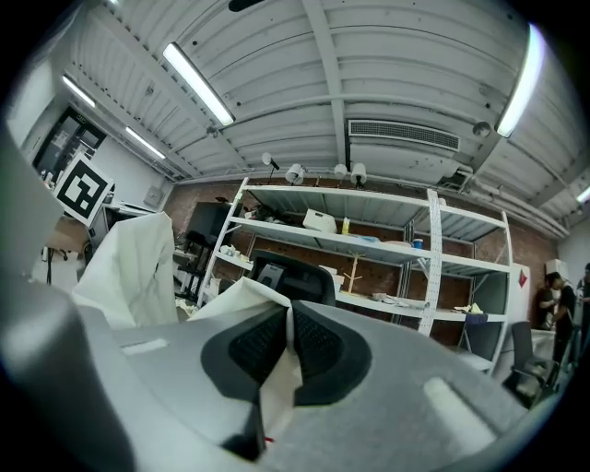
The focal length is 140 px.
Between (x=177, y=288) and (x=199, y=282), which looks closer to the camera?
(x=199, y=282)

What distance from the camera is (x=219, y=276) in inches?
80.56

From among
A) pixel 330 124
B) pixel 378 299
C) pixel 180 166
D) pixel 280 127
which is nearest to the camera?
pixel 378 299

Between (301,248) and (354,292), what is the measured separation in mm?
820

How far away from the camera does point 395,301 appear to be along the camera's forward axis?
2.407 ft

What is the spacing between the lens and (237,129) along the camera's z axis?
1.85 metres

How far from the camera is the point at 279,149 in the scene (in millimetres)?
2120

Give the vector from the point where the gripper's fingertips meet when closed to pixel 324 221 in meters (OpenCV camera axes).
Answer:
(0.271, -0.147, 0.999)

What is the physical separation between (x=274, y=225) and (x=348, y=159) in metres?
1.43

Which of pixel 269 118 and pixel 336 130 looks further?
pixel 269 118

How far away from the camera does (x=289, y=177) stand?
1.51 meters

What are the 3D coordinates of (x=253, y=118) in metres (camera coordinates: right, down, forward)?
(-0.533, -1.639, 1.612)

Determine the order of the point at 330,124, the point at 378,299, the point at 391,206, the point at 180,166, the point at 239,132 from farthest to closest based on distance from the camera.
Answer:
the point at 180,166 > the point at 239,132 > the point at 330,124 > the point at 391,206 > the point at 378,299

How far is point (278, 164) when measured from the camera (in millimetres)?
2490

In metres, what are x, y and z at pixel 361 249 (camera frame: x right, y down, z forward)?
(0.577, 0.132, 1.062)

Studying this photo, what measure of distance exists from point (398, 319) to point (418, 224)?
102.5 cm

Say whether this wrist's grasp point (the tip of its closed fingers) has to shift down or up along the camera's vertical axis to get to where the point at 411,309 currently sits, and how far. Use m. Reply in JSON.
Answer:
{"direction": "down", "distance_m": 0.434}

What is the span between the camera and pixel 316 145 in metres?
1.84

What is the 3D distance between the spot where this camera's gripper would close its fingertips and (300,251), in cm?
166.2

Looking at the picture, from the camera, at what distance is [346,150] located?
1.57m

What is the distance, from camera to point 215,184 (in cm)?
292.2

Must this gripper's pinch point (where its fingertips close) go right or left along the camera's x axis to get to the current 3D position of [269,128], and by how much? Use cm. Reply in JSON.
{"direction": "left", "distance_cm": 31.1}

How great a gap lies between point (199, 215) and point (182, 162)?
2.36 metres

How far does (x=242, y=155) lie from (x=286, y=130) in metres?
1.16

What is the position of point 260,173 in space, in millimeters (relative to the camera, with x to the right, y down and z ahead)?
(-554, -1066, 2341)

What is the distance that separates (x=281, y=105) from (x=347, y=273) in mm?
2098
